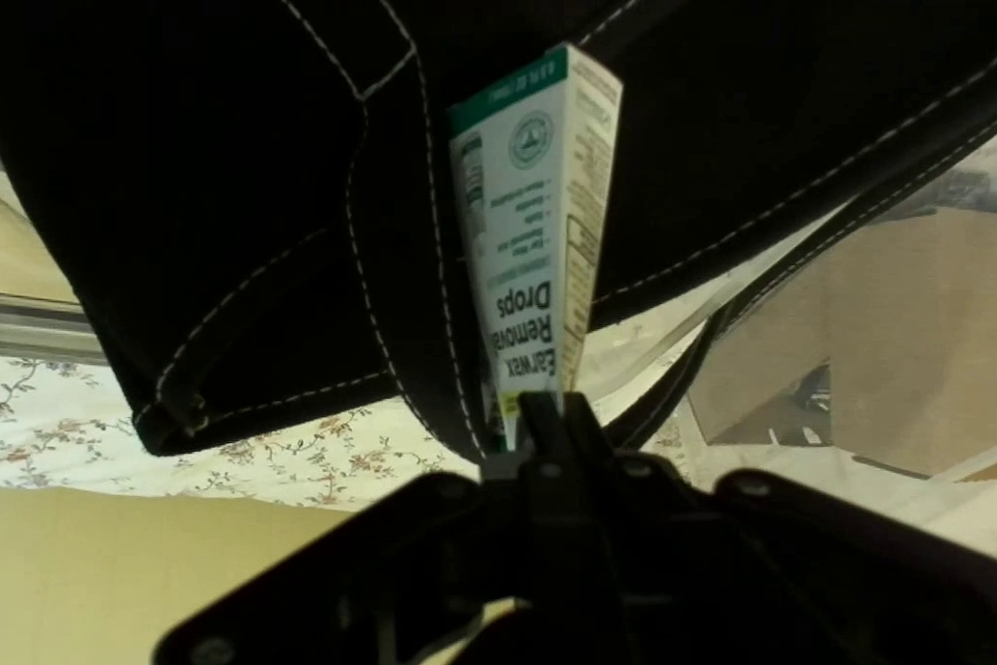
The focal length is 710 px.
1. Give me the width of the box at x=532, y=203, please. Give it in cm. Round it. Return JSON.
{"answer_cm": 3}
2. I'm curious how long the box at x=532, y=203 is. Give it in cm. Round it. Return JSON.
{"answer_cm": 8}
